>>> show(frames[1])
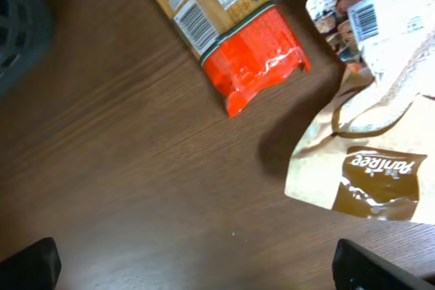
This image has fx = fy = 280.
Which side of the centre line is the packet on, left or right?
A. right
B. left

A

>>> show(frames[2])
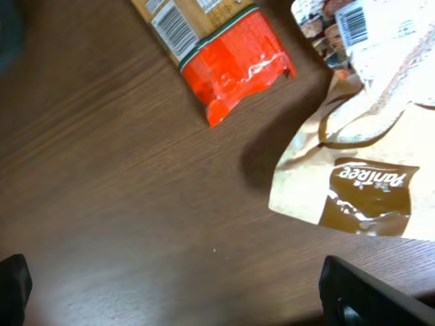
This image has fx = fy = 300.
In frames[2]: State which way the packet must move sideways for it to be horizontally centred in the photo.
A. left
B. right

A

